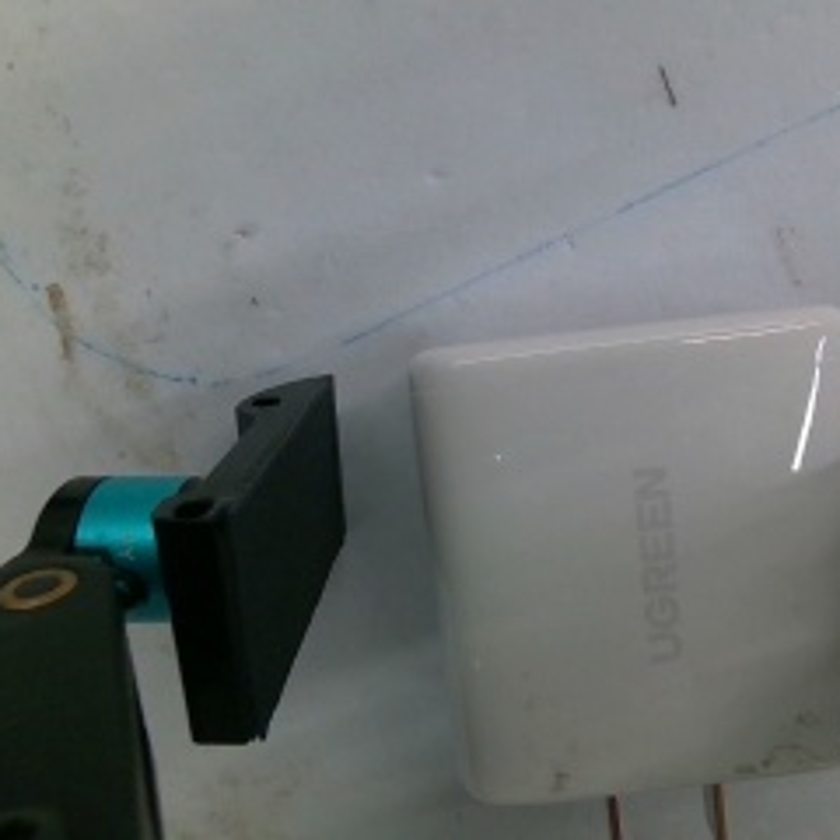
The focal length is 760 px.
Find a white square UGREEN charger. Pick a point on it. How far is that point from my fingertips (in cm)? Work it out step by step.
Where the fingertips would meet: pixel (575, 433), depth ≈ 11.2 cm
White square UGREEN charger: pixel (638, 449), depth ≈ 7.7 cm
Ahead = object depth − fingertip depth = 7.7 − 11.2 = -3.5 cm
Right of the fingertips ≈ 0.3 cm
Down from the fingertips ≈ 0.1 cm
Distance = √(ahead² + right² + down²) = √((-3.5)² + 0.3² + 0.1²) = 3.5 cm
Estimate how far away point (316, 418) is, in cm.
8.6
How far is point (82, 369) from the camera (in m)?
0.10
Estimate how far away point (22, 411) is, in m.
0.10
